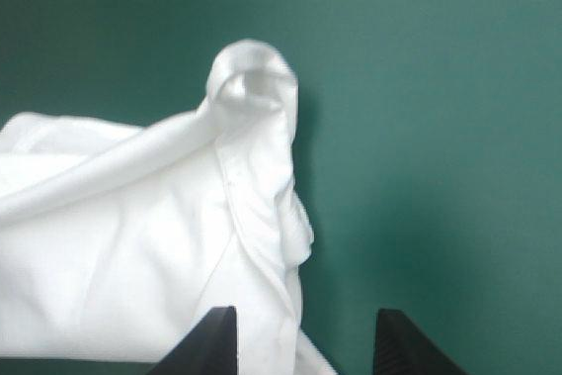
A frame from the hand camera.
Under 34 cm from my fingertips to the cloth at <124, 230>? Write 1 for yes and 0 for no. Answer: 1
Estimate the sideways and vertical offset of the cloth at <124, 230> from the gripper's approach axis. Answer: left: 9.7 cm; down: 2.8 cm
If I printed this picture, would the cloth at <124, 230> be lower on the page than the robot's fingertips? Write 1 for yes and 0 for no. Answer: 0
